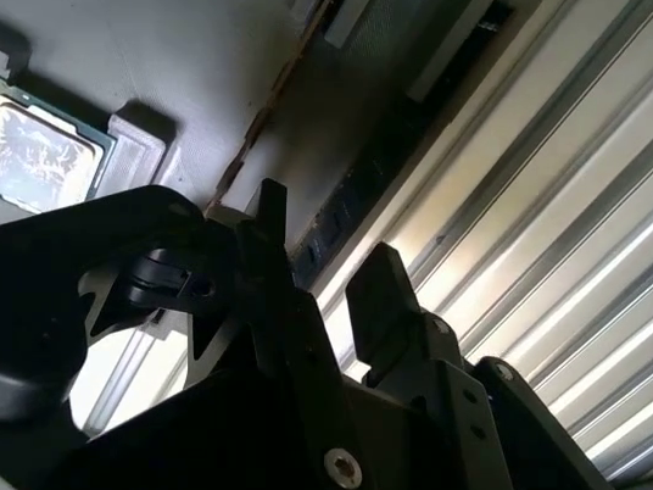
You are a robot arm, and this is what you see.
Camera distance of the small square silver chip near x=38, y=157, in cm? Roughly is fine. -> Approximately 14 cm.
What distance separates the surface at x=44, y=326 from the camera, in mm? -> Approximately 67 mm.
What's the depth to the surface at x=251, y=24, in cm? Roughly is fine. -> Approximately 14 cm.
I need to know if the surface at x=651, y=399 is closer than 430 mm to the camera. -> Yes.
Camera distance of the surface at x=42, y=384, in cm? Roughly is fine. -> Approximately 6 cm.
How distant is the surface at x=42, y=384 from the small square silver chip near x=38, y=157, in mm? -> Approximately 104 mm.
